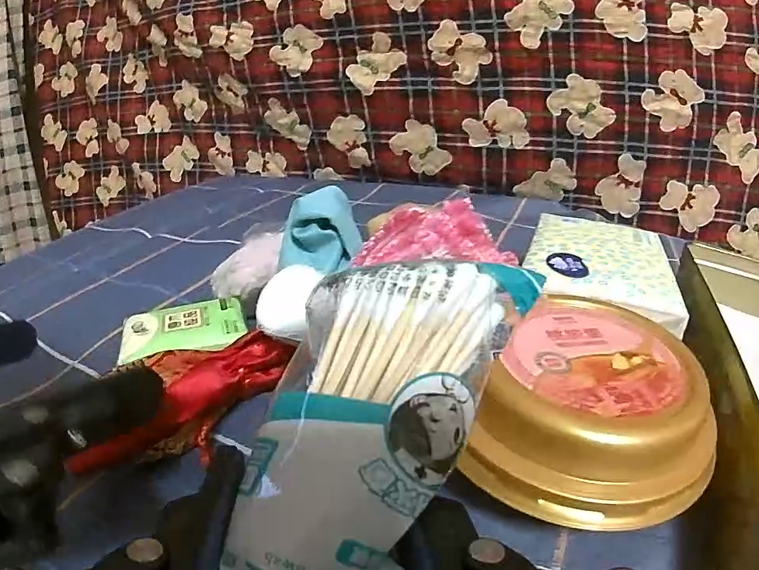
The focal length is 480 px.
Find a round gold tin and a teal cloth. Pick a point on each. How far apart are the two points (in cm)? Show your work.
Round gold tin: at (566, 465), depth ≈ 12.1 cm
Teal cloth: at (320, 236), depth ≈ 21.4 cm
Difference across the image ≈ 10.8 cm
Depth difference = 21.4 − 12.1 = 9.3 cm
Straight-line distance = √(difference across the image² + depth difference²) = √(10.8² + 9.3²) = 14.3 cm
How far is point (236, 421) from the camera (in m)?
0.208
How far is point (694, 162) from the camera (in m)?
0.370
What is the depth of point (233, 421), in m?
0.208
